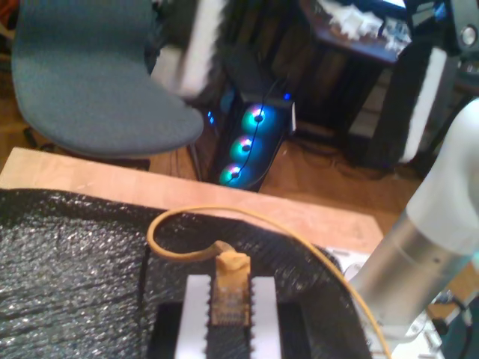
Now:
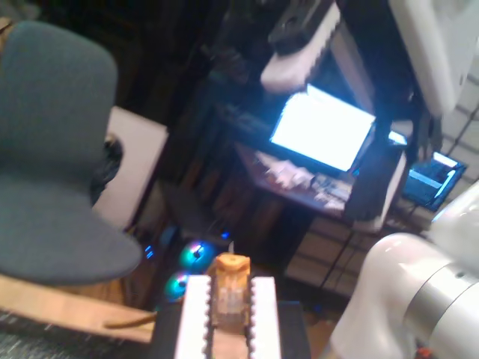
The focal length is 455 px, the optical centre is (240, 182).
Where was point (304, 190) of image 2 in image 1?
[373, 39]
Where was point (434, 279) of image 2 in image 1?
out of view
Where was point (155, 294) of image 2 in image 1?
[221, 158]
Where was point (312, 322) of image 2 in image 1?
[377, 178]
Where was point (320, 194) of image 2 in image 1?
[391, 43]
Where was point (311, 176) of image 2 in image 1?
[380, 22]
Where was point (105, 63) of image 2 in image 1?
out of view
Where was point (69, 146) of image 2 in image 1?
[117, 12]
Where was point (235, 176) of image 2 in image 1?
[294, 29]
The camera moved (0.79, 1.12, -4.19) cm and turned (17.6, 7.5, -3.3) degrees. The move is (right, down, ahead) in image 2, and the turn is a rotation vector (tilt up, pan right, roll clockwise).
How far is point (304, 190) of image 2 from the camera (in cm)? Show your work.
Match in image 1: (373, 39)
Lens distortion: small
Without the rotation = (373, 39) rotated by (-17.6, -7.5, 3.3) degrees = (309, 191)
Shift in x = 309 - 304 = 5 px, too small to triangulate
Estimated depth ~ 202.4 cm
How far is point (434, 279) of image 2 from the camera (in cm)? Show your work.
Match in image 1: out of view, so can't triangulate
Estimated depth ~ 48.3 cm
